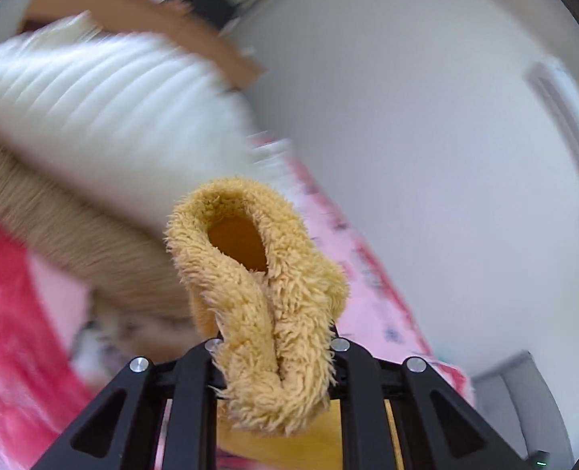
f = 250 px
farther item, point (434, 304) vs point (243, 76)	Point (434, 304)
nearest to cam (point (309, 143)|point (403, 142))	Point (403, 142)
depth to the white wall near (425, 131)	106.9 centimetres
distance between the white wall near (425, 131) and point (451, 184)	30.9 centimetres
